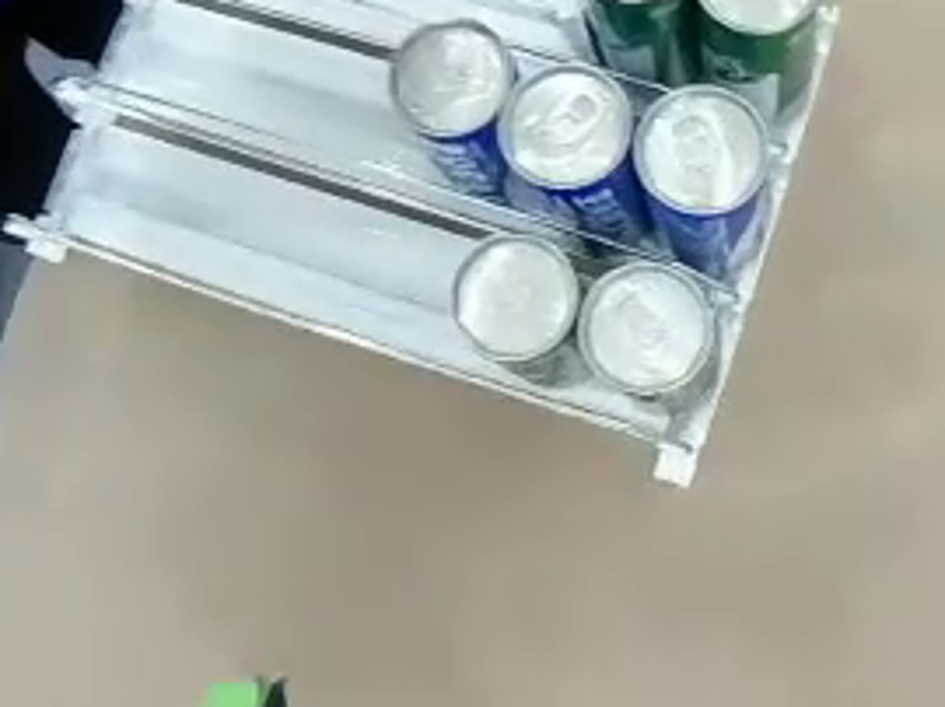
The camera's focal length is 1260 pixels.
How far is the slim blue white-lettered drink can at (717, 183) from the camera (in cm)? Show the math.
Actual size: about 4.8 cm
Edge pixels: (642, 183), (768, 183)
Apparent size = 768 - 642 = 126 px
Depth = focal length * actual size / apparent size = 1260 * 4.8 / 126 = 48.0 cm
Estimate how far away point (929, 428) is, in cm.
59.6
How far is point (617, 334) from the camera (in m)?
0.49
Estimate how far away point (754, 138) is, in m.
0.48
